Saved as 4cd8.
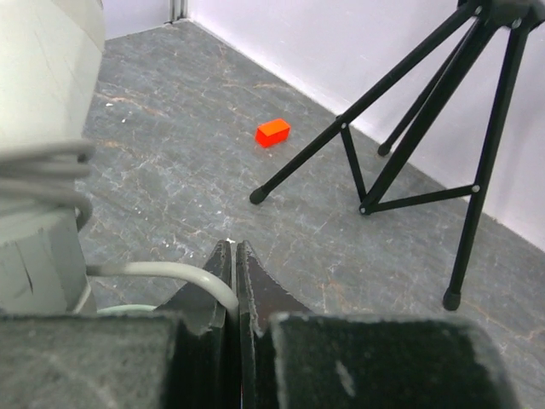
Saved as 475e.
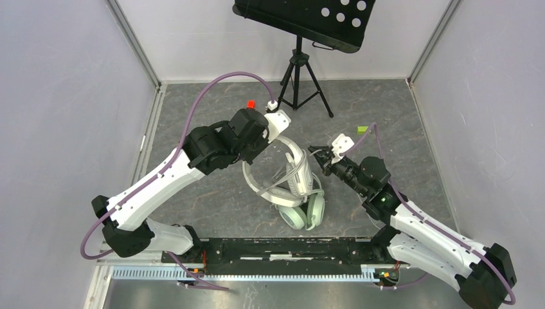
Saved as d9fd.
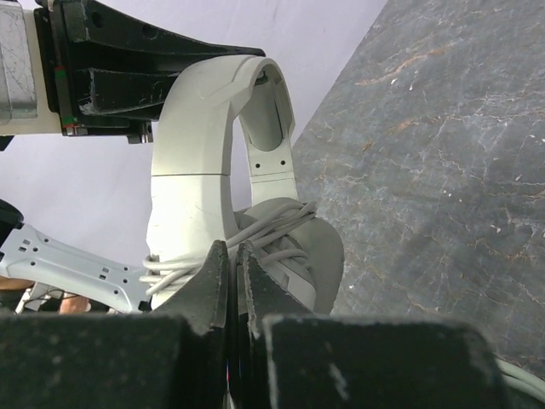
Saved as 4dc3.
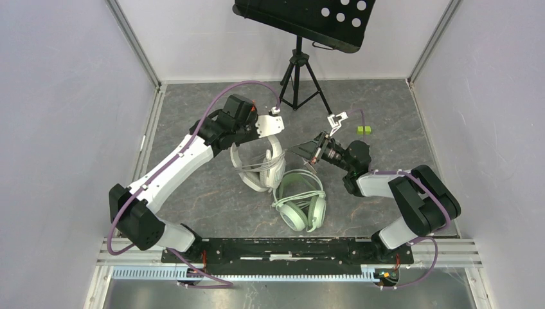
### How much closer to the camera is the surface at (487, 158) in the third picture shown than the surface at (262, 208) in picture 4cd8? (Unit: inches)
6.7 inches

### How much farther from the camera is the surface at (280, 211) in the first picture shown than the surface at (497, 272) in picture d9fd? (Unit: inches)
9.0 inches

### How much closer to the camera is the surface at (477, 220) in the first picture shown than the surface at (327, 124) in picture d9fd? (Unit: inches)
8.8 inches

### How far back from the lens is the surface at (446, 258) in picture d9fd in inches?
12.5 inches

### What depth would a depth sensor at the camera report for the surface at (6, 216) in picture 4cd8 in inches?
3.0 inches

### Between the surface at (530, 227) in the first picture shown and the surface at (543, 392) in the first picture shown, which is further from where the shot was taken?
the surface at (530, 227) in the first picture shown

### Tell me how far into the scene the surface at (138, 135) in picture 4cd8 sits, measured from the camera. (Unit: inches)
21.1 inches

